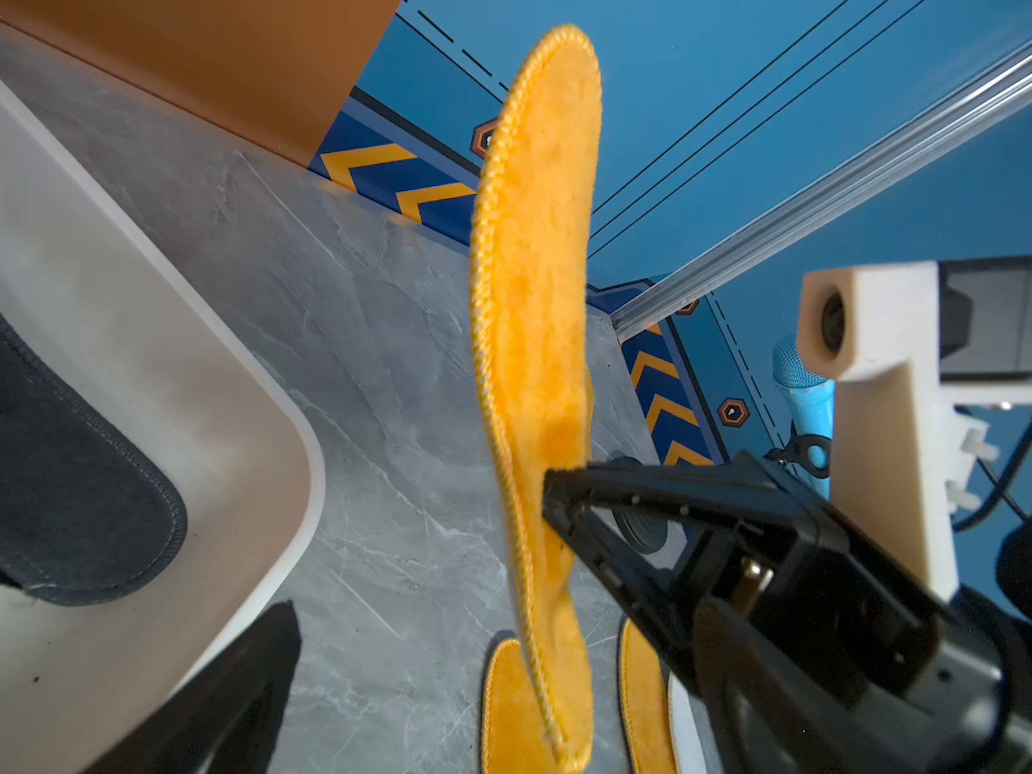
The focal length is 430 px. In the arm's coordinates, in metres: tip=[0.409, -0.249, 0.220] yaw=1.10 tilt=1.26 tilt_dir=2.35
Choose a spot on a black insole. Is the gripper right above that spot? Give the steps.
Black insole: pixel (30, 493)
Where the gripper would land: (213, 686)
Gap right in the image ≈ -0.096 m
Gap up in the image ≈ 0.054 m
Image right, in the arm's axes = (cos(yaw), sin(yaw)) = (cos(1.10), sin(1.10)) = (0.454, 0.891)
Image up, in the arm's axes = (-sin(yaw), cos(yaw)) = (-0.891, 0.454)
Move = gap right × image right + gap up × image up = -0.096 × (0.454, 0.891) + 0.054 × (-0.891, 0.454) = (-0.092, -0.061) m
Goal = tip + move = (0.409, -0.249) + (-0.092, -0.061) = (0.317, -0.310) m
Length of the move = √((-0.092)² + (-0.061)²) = 0.110 m
Lined up (within 0.02 m)? 0.110 ≥ 0.02, so no
